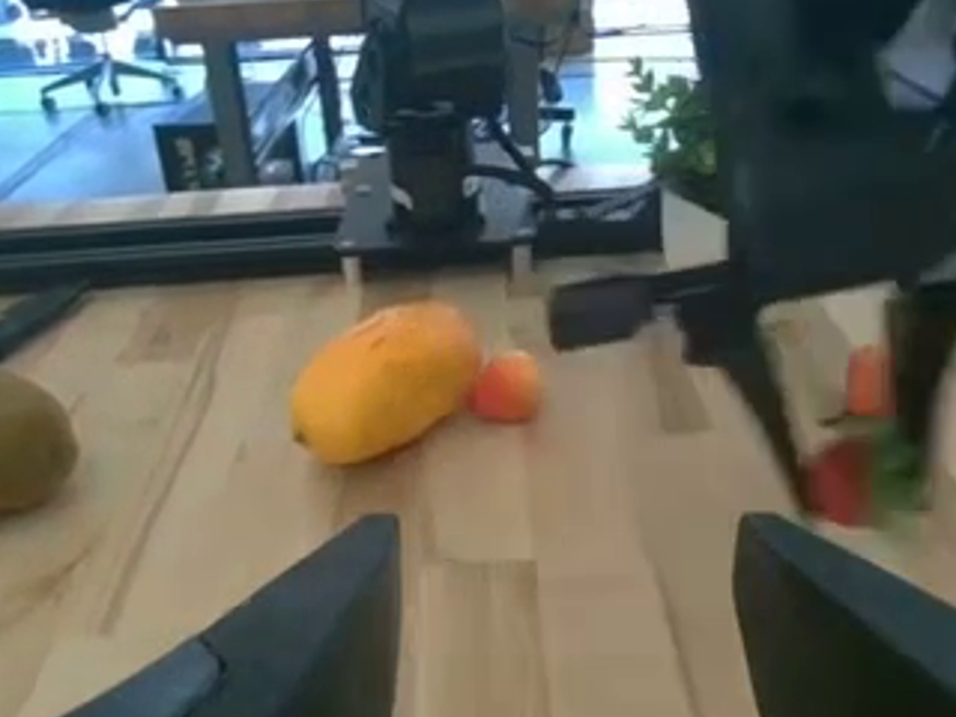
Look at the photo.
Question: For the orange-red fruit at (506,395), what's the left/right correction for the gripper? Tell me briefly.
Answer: Roughly 0.7 cm left for the orange-red fruit at (506,395).

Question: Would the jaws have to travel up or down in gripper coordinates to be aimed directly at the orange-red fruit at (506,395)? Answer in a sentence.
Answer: To aim directly at the orange-red fruit at (506,395), the end effector must shift, in its own frame, down.

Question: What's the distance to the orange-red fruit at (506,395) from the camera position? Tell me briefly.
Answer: Somewhere near 44.4 cm.

